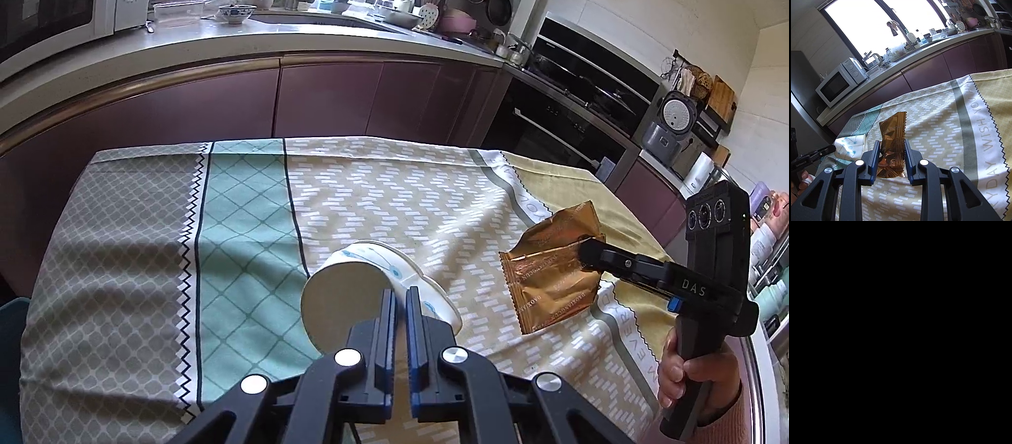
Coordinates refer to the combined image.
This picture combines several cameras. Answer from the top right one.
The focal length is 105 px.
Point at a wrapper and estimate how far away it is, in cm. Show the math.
Location: (892, 136)
Opposite edges: (880, 144), (905, 145)
Apparent size = √((905 - 880)² + (145 - 144)²) = 25 px
True size ≈ 2.6 cm
Distance from the camera = focal length · true size / apparent size = 105 · 2.6 / 25 = 10.9 cm
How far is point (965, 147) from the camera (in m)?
0.133
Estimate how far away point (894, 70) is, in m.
0.618
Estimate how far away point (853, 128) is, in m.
0.433
